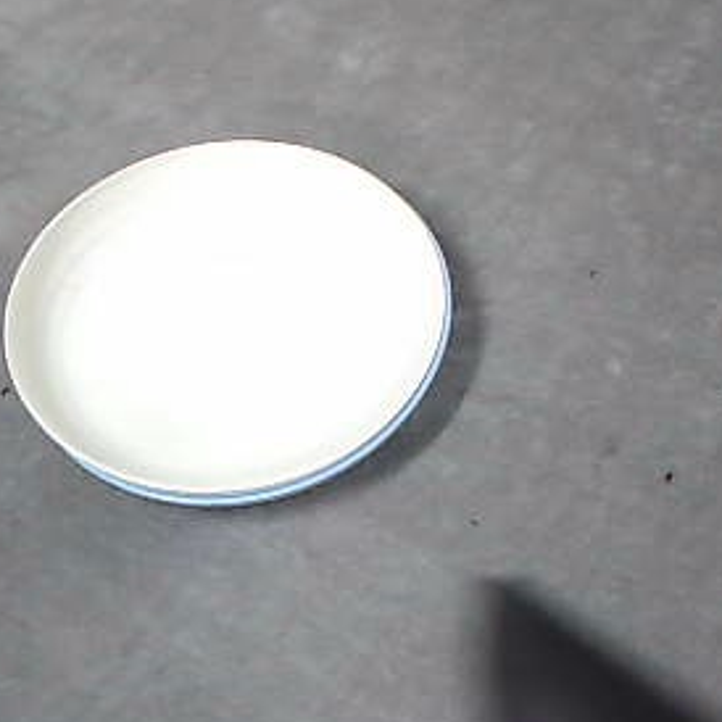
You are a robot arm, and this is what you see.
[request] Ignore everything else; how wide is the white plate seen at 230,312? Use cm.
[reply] Approximately 19.4 centimetres.
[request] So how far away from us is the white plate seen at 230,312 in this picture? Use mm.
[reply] It's about 558 millimetres away.
